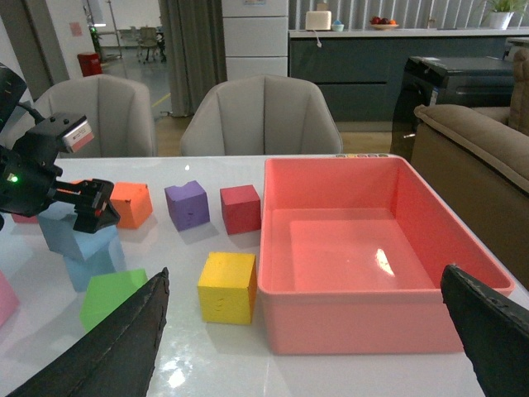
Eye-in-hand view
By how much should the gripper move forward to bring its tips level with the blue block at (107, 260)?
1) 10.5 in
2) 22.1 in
1
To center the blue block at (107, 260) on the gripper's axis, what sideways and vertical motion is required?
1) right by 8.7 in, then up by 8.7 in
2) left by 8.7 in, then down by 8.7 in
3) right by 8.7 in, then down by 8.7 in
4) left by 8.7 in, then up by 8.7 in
2
